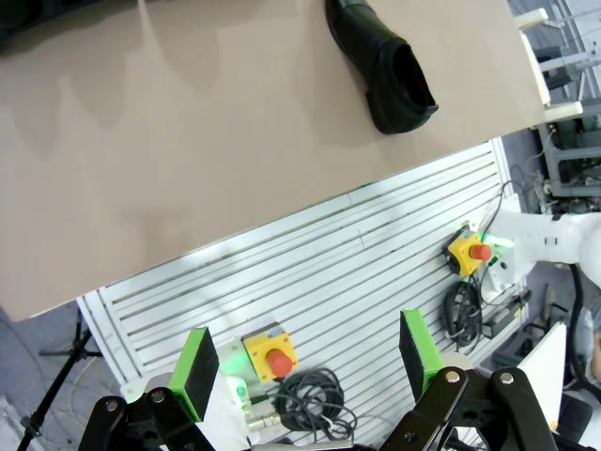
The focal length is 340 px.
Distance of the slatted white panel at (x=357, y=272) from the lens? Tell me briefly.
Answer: Roughly 671 mm from the viewpoint.
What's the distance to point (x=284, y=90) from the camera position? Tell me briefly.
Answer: Point (x=284, y=90) sits about 447 mm away.
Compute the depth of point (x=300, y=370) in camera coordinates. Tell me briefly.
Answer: Depth: 638 mm.
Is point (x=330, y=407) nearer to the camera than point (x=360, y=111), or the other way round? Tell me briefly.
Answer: Looks like point (x=360, y=111).
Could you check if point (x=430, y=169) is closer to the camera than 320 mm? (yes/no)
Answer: no
